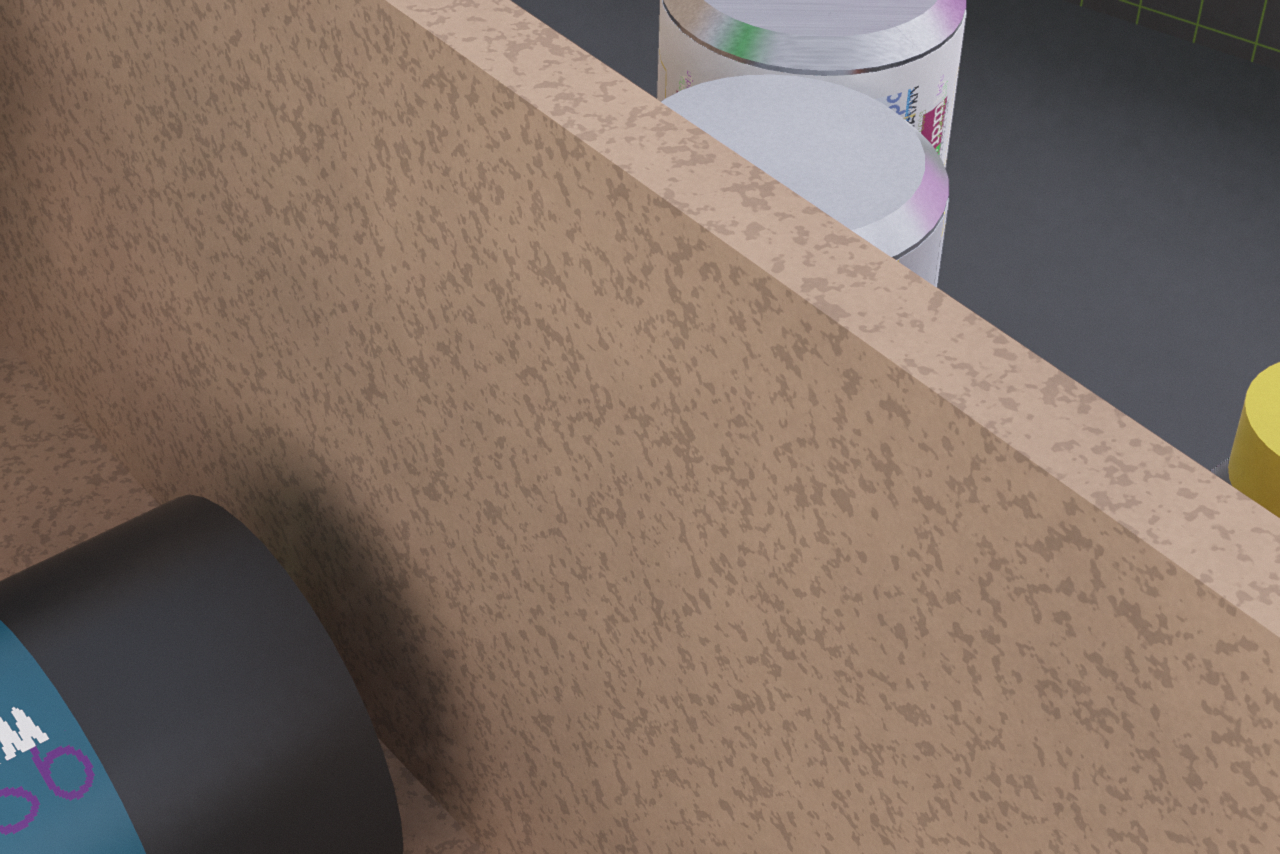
Estimate the true distance between the point at [549, 651] and the point at [234, 607]. Use a full sentence.
=> The distance of the point at [549, 651] from the point at [234, 607] is about 4.9 centimeters.
Estimate the true distance between the point at [618, 470] and the point at [140, 777]. Use a full sentence.
=> The distance of the point at [618, 470] from the point at [140, 777] is about 8.7 centimeters.
Estimate the true distance between the point at [71, 338] and the point at [643, 615]. Use a full sentence.
=> The distance of the point at [71, 338] from the point at [643, 615] is about 20.3 centimeters.
Compute the depth of the point at [549, 651] in camera coordinates. Use a full sentence.
=> In this image, the depth of the point at [549, 651] is roughly 33.7 centimeters.
What's the range from the camera to the point at [71, 338]? Use a full sentence.
=> As far as I can tell, the point at [71, 338] is 46.4 centimeters from the camera.
In this picture, how far from the camera is the point at [618, 470]? Use a full sentence.
=> The camera is separated from the point at [618, 470] by 29.6 centimeters.
So which is further, the point at [234, 607] or the point at [686, 403]? Use a full sentence.
=> Depth comparison of the point at [234, 607] and the point at [686, 403]: the farther is the point at [234, 607].
